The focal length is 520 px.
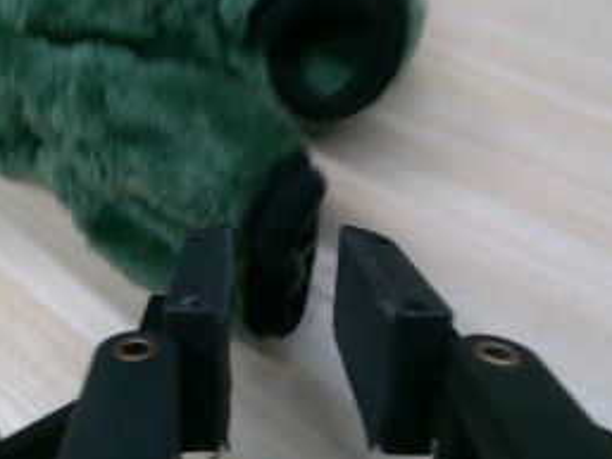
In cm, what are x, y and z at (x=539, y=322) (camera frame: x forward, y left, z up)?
(14.4, -6.0, -2.4)

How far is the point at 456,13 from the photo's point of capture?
210mm

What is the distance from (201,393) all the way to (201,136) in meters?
0.056

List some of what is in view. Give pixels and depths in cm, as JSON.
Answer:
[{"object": "black cuff", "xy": [277, 243], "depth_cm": 9.7}]

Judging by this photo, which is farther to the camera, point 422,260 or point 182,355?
point 422,260

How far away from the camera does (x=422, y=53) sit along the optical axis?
7.76 inches

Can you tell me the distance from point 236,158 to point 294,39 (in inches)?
2.44

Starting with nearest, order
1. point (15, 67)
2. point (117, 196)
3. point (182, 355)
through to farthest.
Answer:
point (182, 355)
point (117, 196)
point (15, 67)

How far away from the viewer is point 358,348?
0.089 metres

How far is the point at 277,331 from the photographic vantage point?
0.423 ft

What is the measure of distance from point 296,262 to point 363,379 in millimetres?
27

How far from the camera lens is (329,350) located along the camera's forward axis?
0.449 ft

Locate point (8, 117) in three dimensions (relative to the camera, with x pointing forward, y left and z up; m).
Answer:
(0.149, 0.092, 0.035)

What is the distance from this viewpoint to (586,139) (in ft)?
0.583

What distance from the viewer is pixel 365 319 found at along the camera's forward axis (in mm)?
85

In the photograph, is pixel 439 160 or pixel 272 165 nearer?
pixel 272 165

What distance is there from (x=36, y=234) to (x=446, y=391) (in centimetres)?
12.8

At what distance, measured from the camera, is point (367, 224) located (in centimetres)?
15.7
